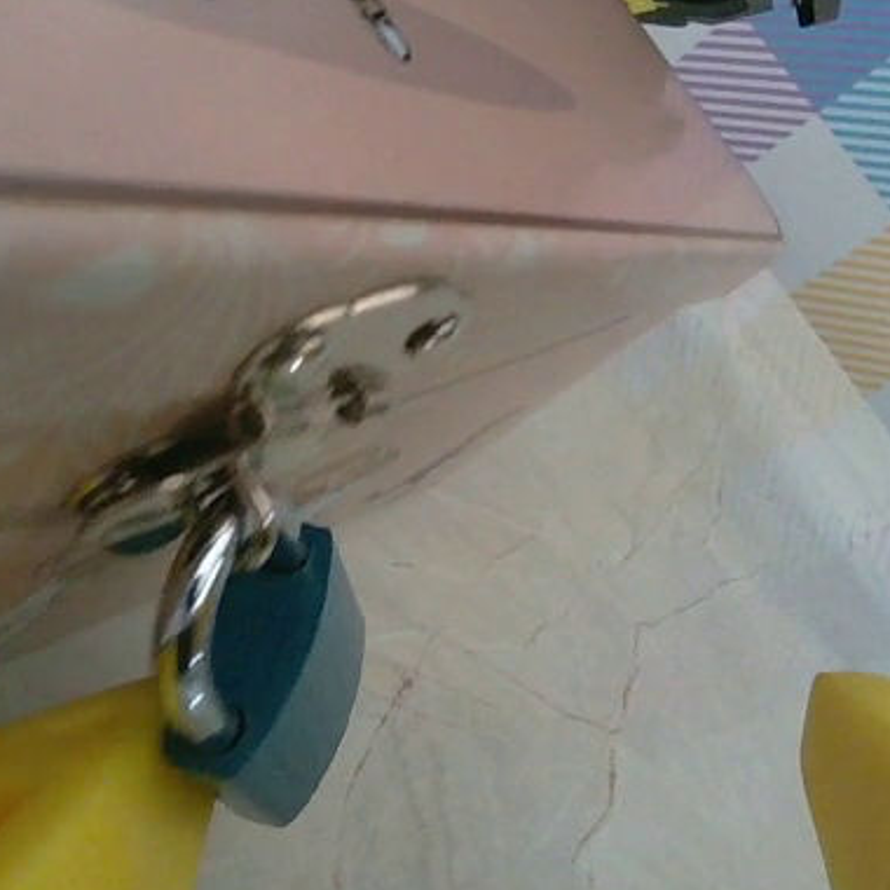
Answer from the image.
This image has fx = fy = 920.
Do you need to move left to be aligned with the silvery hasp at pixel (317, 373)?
Yep
